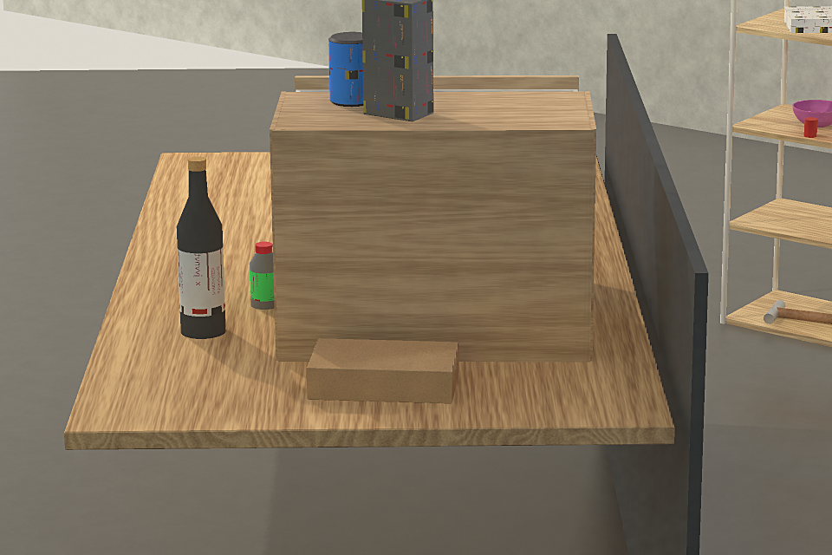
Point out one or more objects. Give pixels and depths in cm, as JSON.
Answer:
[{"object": "box", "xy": [383, 370], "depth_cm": 373.5}, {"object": "bottle", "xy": [200, 260], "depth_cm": 398.5}]

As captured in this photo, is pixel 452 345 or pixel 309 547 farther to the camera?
pixel 309 547

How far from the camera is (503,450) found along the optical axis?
517.2cm

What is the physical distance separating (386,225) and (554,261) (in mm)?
275

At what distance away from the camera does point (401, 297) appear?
3.88 meters

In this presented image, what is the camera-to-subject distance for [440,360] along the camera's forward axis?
3773mm

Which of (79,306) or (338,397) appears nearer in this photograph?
(338,397)

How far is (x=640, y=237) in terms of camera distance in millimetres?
4393

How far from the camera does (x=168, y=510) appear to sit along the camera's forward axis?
16.035ft

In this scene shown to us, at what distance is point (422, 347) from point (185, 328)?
445 mm

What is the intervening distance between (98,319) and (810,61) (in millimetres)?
2526

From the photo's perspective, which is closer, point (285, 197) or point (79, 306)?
point (285, 197)

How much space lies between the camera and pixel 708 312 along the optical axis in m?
6.00

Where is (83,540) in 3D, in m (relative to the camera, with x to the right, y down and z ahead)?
(-0.654, 0.518, 4.752)

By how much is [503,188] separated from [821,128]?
210.3cm

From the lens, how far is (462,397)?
3766 millimetres

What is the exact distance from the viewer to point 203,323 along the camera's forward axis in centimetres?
402.0

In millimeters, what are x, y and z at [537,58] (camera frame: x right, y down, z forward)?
(401, -721, 7955)
